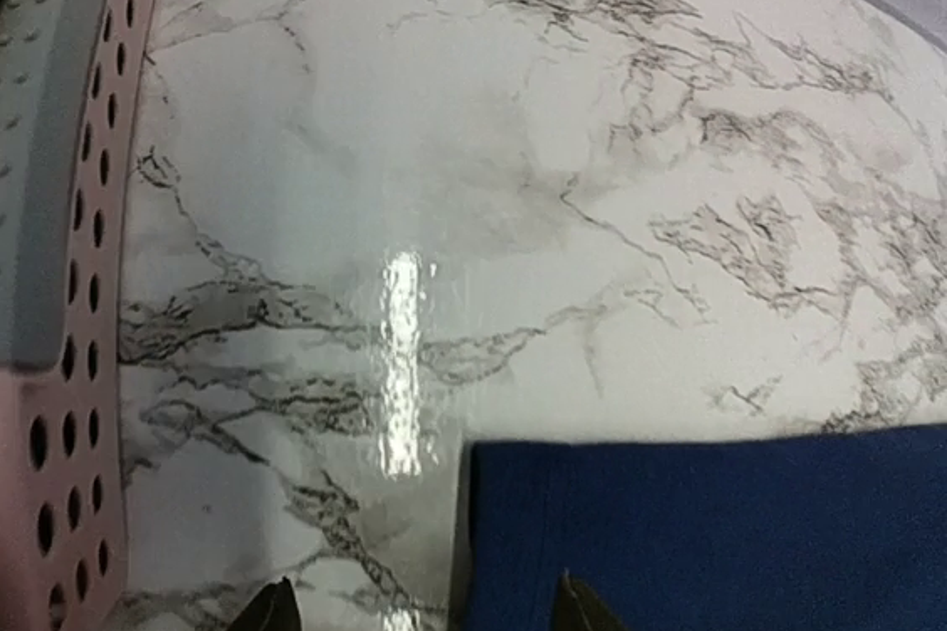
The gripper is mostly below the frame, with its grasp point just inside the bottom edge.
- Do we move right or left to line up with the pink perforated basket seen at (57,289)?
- left
